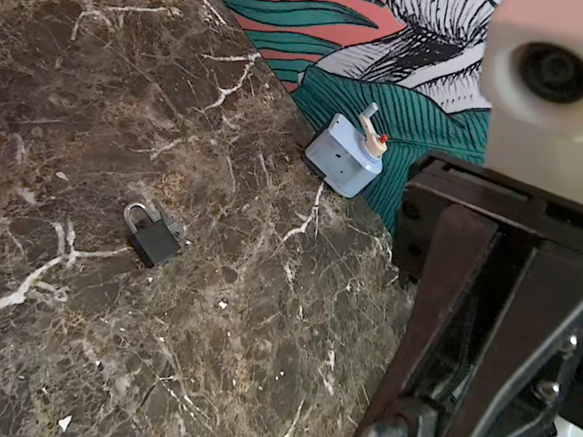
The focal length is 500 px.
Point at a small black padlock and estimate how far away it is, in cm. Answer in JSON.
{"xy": [157, 246], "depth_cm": 39.3}
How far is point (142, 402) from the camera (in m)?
0.337
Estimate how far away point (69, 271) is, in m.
0.340
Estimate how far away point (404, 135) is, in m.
0.737
